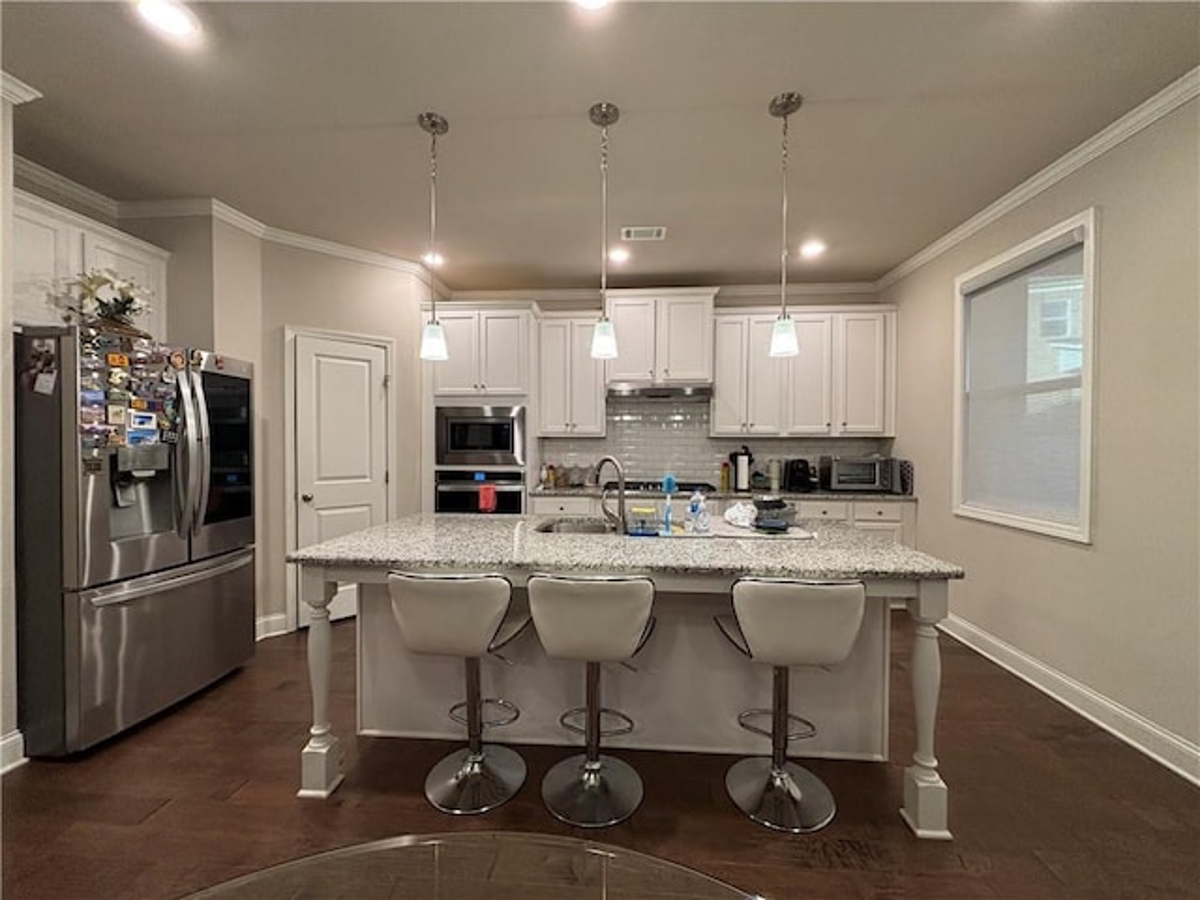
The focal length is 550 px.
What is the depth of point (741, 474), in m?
4.695
